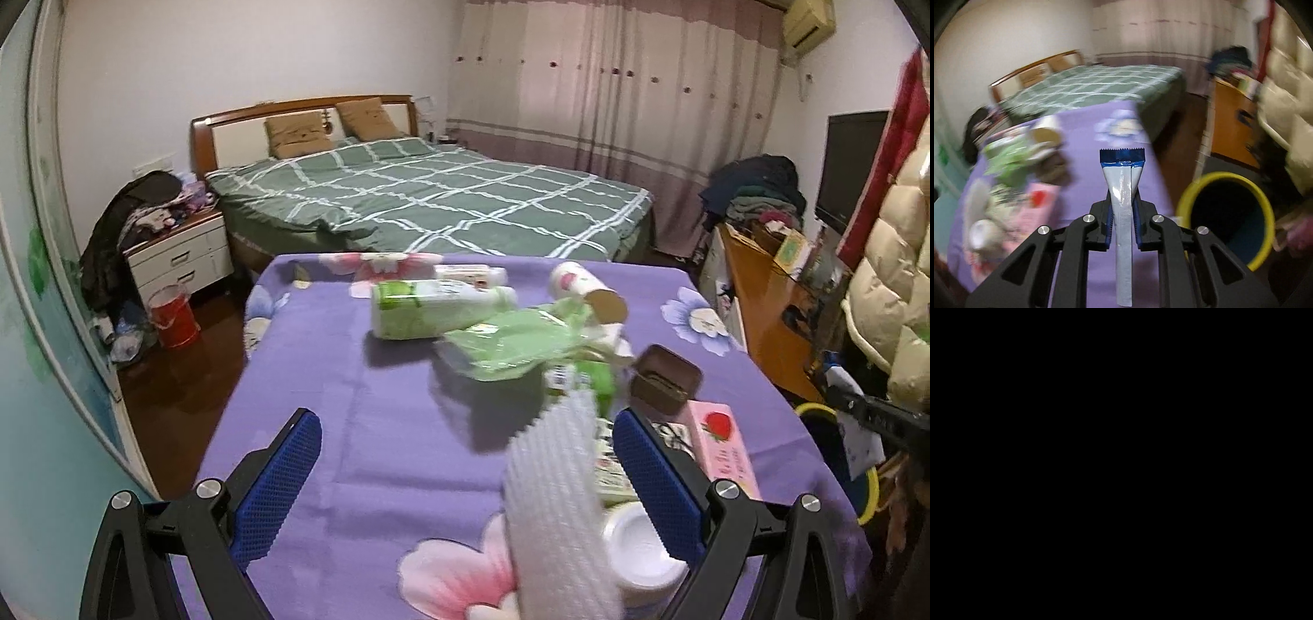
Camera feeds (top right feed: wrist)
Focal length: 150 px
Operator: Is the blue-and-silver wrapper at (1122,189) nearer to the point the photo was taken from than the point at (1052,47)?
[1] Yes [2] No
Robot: [1] Yes
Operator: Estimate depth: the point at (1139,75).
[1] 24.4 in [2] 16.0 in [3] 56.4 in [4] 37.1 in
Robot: [3] 56.4 in
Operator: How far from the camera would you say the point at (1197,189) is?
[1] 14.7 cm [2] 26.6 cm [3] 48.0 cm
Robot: [2] 26.6 cm
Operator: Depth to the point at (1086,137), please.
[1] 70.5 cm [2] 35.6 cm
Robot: [2] 35.6 cm
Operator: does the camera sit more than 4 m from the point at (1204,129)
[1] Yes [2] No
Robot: [2] No
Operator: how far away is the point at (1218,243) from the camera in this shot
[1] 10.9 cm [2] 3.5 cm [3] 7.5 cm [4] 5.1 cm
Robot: [4] 5.1 cm
